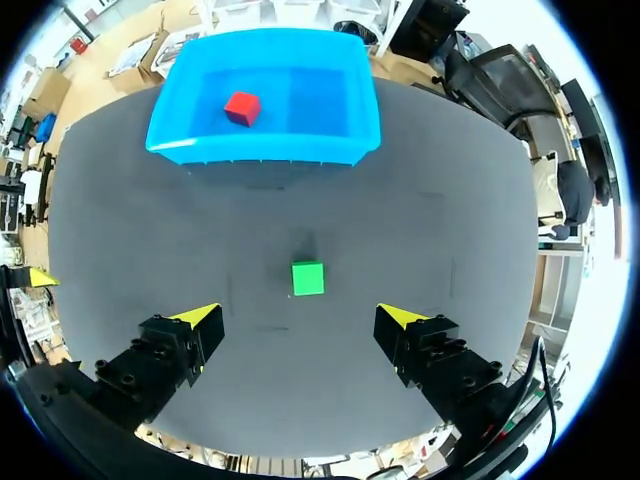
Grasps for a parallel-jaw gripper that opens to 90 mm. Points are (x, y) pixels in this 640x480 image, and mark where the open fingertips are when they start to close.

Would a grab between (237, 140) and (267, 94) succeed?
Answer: Yes

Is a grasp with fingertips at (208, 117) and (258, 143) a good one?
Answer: No

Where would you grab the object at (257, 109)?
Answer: [[231, 135], [256, 93]]

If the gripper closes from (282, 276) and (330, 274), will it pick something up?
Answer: Yes

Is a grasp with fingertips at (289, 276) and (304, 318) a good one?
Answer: No

